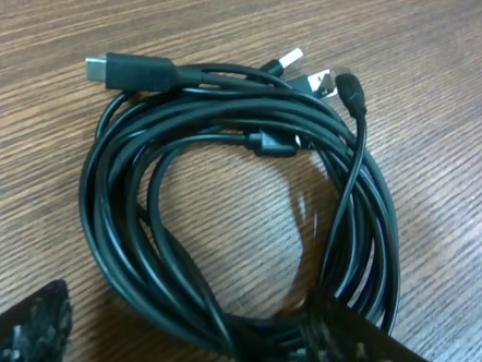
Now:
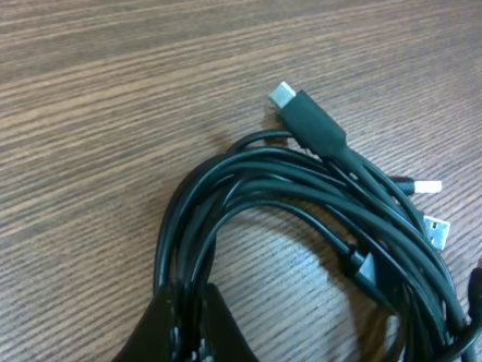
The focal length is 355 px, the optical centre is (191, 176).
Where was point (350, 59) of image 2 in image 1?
[329, 41]
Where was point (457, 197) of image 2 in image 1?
[444, 162]
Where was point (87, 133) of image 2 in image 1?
[84, 124]
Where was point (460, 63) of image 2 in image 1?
[441, 37]
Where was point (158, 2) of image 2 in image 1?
[143, 4]
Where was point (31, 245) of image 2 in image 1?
[39, 225]
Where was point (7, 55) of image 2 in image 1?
[8, 60]
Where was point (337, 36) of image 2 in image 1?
[315, 21]
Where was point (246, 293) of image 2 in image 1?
[241, 259]
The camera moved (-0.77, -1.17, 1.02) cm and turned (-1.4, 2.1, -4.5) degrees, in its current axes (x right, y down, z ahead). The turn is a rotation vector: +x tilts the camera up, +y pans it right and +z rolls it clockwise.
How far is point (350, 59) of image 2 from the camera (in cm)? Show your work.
Same point in image 1: (329, 41)
Lens distortion: small
Without the rotation = (329, 41) rotated by (1.4, -2.1, 4.5) degrees = (326, 44)
Disparity in x = 326 - 350 = -24 px
Pixels from centre = 326 - 191 = 135 px
Depth = (focal length * move right - pixels from centre * move ahead) / disparity = (355 * (-0.77) - 135 * 1.02) / (-24) = (-273.35 - 137.7) / (-24) = -411.05 / (-24) = 17.1 cm
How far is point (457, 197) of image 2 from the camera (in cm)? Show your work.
Same point in image 1: (444, 162)
Lens distortion: small
Without the rotation = (444, 162) rotated by (1.4, -2.1, 4.5) degrees = (426, 173)
Disparity in x = 426 - 457 = -31 px
Pixels from centre = 426 - 191 = 235 px
Depth = (focal length * move right - pixels from centre * move ahead) / disparity = (355 * (-0.77) - 235 * 1.02) / (-31) = (-273.35 - 239.7) / (-31) = -513.05 / (-31) = 16.5 cm
